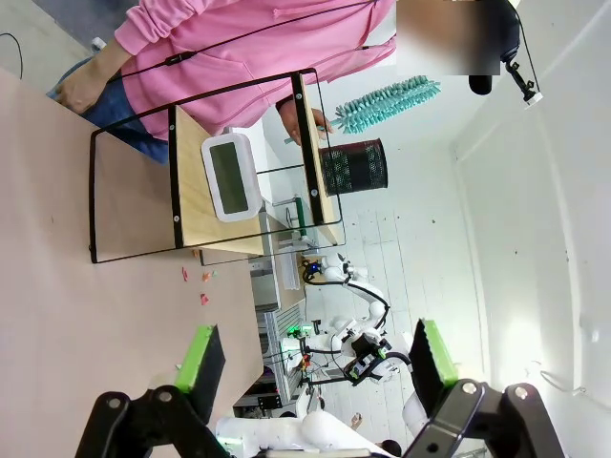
Q: How far are the shelf near (191,191) and point (571,219) from each other? In feet, please. Return JSON.
A: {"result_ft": 8.1}
Q: Could you tell me how far apart point (537,186) and point (491,322) really are? In feet, please. Return JSON.
A: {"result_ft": 6.5}
Q: depth of the shelf near (191,191)
In feet, please. Return JSON.
A: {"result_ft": 1.5}
Q: Next: point (491,322) or point (93,93), which is closer to the camera? Return JSON.
A: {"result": "point (93,93)"}
Q: In terms of depth, which comes first from the camera: point (44,244) or point (516,376)? Return JSON.
A: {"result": "point (44,244)"}
Q: how far away is point (133,298) from point (93,93)
In feet, please. Return JSON.
A: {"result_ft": 1.2}
Q: Judge whether point (133,298) lies more than 1 ft away from the camera. Return JSON.
A: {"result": true}
